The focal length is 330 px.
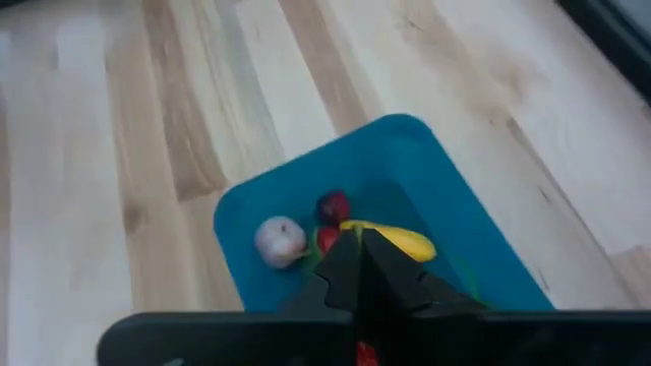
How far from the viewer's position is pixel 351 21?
11.87 inches

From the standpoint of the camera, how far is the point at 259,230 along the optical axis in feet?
0.67

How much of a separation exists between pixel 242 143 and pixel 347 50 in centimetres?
12.4

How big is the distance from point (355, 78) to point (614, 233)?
0.707ft

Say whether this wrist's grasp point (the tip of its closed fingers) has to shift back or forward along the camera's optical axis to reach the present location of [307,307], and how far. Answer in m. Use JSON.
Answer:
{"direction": "back", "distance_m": 0.051}

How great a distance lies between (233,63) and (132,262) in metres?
0.18

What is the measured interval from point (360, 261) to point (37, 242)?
0.28 meters

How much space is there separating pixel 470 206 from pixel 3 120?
39.0 cm

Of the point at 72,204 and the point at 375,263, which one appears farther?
the point at 72,204

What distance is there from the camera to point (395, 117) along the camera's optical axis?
0.18m

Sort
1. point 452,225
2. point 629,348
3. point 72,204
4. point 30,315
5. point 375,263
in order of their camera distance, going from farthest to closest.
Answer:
point 72,204
point 30,315
point 452,225
point 375,263
point 629,348

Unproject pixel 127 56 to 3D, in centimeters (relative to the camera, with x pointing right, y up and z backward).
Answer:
(-18.8, 12.2, -30.9)

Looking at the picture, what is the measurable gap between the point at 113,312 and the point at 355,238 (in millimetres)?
212

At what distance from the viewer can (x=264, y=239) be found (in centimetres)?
20.1

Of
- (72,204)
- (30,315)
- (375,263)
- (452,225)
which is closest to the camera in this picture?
(375,263)

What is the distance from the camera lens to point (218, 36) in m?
0.31

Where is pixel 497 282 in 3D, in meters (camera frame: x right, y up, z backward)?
(0.091, -0.051, -0.173)

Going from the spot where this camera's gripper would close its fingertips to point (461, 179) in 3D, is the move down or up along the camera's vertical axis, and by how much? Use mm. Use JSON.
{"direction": "up", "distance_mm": 22}

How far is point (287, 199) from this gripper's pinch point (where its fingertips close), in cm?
10.1

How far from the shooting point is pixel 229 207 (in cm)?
17.7

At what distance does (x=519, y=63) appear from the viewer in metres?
0.27

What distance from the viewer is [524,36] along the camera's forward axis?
11.02 inches

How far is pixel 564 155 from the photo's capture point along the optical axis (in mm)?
238

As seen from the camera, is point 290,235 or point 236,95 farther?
point 236,95

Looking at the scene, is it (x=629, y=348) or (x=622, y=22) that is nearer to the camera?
(x=629, y=348)

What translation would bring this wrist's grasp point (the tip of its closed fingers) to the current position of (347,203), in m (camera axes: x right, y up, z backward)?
(0.004, 0.006, -0.114)

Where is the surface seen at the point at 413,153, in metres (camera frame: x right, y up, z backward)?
(0.052, 0.019, -0.198)
